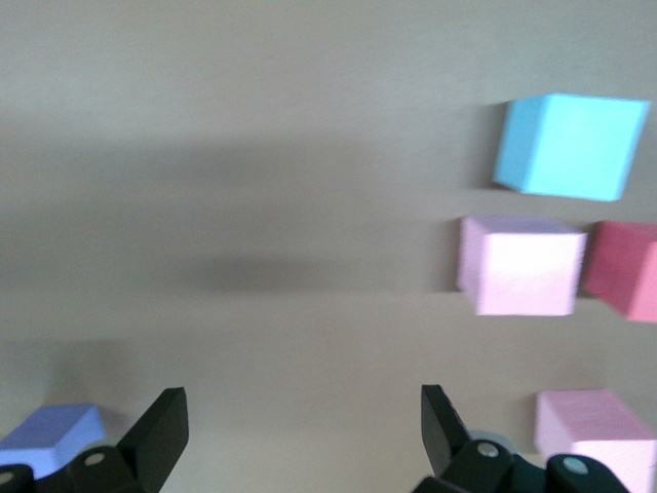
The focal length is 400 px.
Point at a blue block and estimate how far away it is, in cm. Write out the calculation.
Location: (569, 146)
Opposite edges: (566, 195), (576, 96)
Span in the image = √((576 - 566)² + (195 - 96)²) = 100 px
Real span ≈ 6.2 cm
Depth = focal length × real span / span in the image = 400 × 6.2 / 100 = 24.8 cm
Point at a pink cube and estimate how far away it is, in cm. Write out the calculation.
Location: (520, 261)
Opposite edges: (460, 265), (580, 267)
Span in the image = √((580 - 460)² + (267 - 265)²) = 120 px
Real span ≈ 8.5 cm
Depth = focal length × real span / span in the image = 400 × 8.5 / 120 = 28.3 cm
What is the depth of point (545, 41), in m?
0.284
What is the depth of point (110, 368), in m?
0.383
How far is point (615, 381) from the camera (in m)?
0.355
